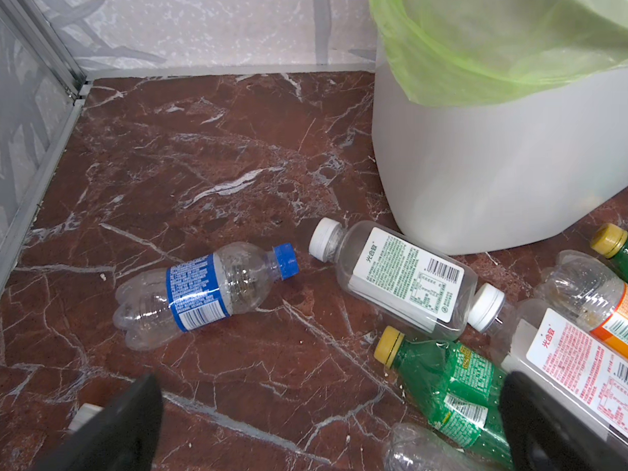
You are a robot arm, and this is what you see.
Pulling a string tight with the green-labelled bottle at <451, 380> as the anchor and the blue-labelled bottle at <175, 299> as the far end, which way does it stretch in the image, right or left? left
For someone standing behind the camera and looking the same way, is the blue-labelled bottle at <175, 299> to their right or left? left
